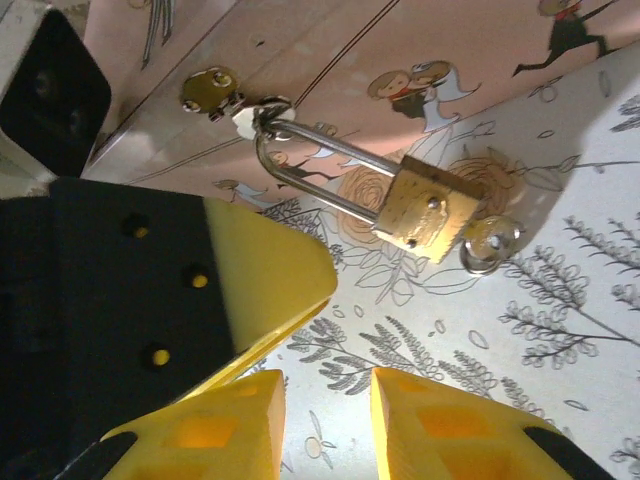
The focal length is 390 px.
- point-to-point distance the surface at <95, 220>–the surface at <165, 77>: 5.3 centimeters.
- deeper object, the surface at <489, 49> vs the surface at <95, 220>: The surface at <489, 49>.
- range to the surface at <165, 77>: 11.3 centimeters.
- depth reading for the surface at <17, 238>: 8.3 centimeters.
